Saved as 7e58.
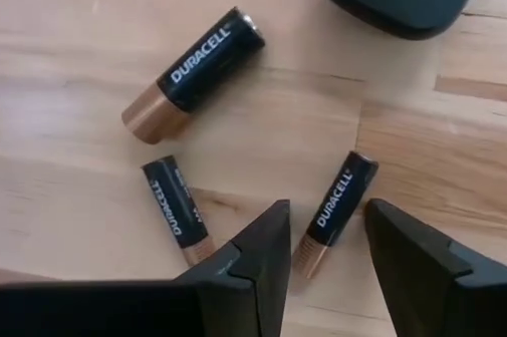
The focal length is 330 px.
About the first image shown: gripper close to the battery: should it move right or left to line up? left
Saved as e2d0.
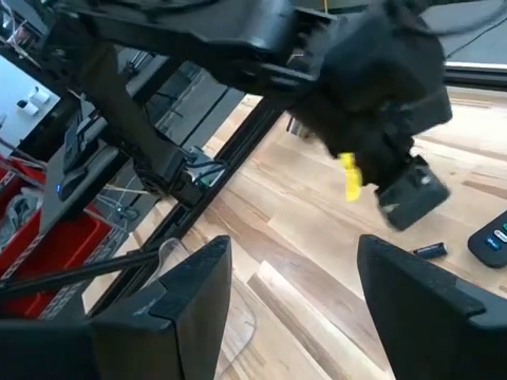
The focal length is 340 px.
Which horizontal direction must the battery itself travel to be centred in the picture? left
